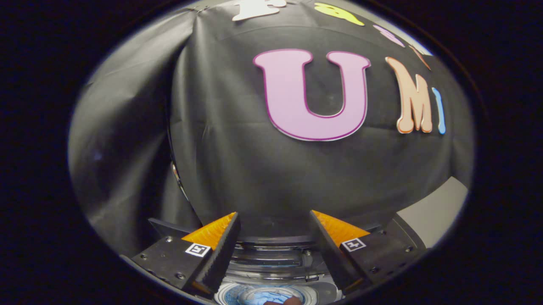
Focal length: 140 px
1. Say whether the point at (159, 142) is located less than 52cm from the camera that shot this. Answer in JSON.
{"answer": true}
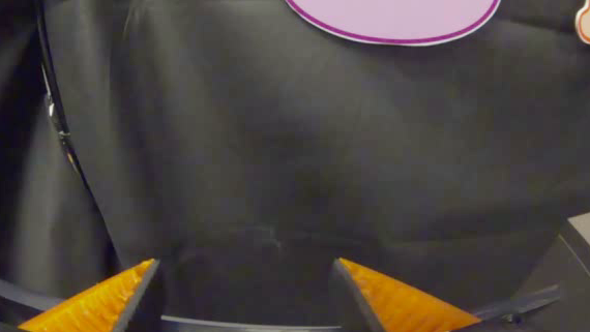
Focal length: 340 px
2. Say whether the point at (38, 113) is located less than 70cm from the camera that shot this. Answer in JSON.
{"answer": true}
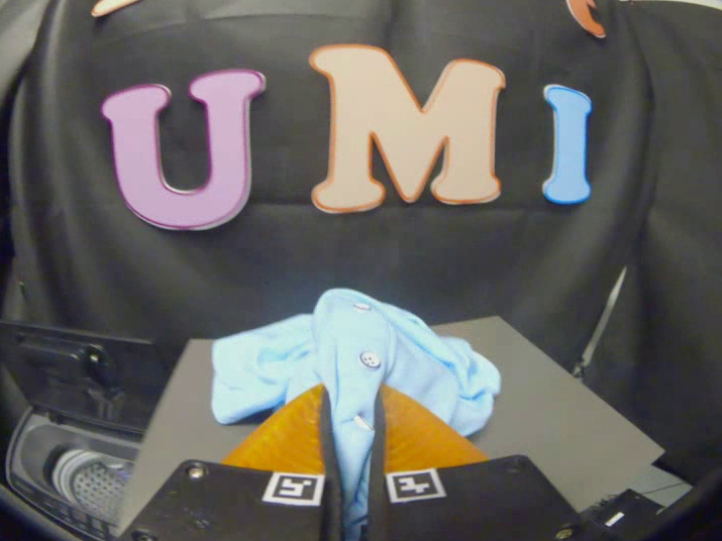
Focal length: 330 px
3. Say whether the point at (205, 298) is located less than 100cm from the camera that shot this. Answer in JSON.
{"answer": true}
